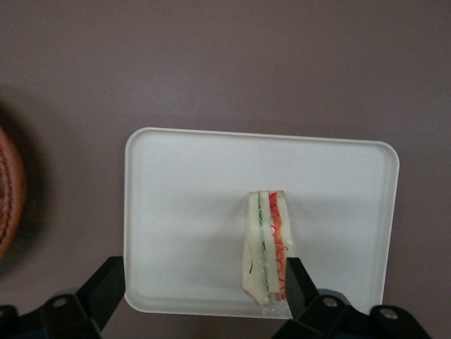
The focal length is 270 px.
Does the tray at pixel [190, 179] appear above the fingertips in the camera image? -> yes
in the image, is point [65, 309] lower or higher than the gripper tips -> lower
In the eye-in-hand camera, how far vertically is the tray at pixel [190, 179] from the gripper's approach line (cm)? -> 0.6 up
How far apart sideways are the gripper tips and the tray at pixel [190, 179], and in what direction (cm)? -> 3.8 left
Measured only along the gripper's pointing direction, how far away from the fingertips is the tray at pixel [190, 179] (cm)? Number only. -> 22.5
